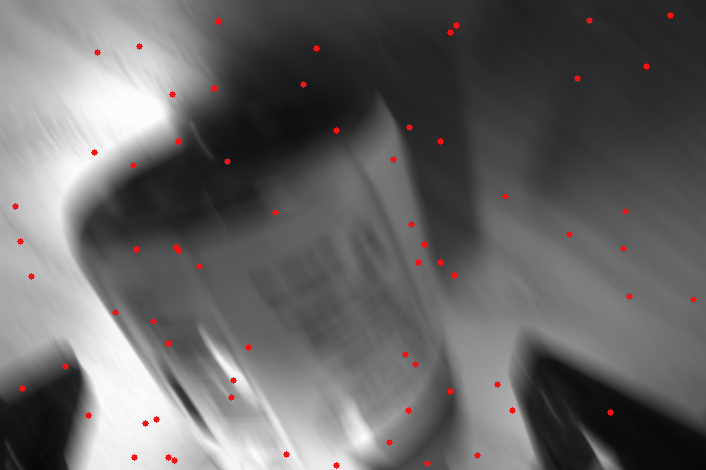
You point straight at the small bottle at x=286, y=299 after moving one millimetre to the left and thirty-one millimetres up.
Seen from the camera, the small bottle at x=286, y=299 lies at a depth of seventy-two millimetres.
